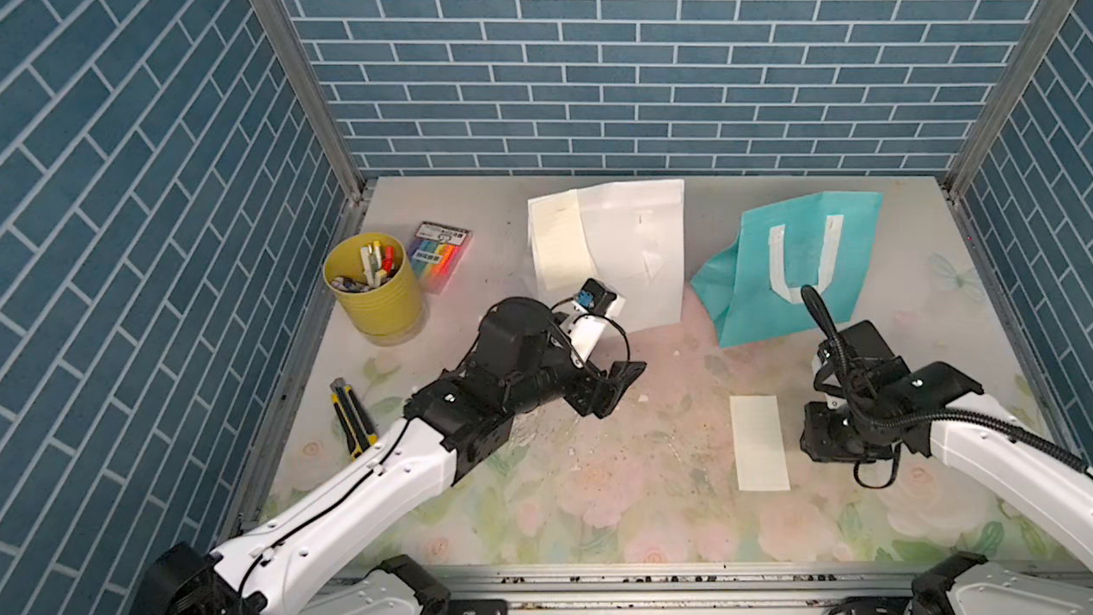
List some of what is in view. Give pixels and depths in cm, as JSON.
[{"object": "yellow pen cup", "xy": [371, 274], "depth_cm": 95.1}, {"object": "colourful sticky notes pack", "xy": [436, 251], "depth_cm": 111.1}]
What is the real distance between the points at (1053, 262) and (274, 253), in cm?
123.2
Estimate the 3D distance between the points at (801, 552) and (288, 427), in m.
0.745
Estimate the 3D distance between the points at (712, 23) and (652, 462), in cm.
67.2
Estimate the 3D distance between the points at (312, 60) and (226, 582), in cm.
86.5
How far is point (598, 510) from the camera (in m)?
0.849
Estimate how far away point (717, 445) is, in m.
0.901
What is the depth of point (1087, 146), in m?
0.929
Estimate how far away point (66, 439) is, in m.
0.625
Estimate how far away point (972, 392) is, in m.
0.585
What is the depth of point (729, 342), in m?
0.966
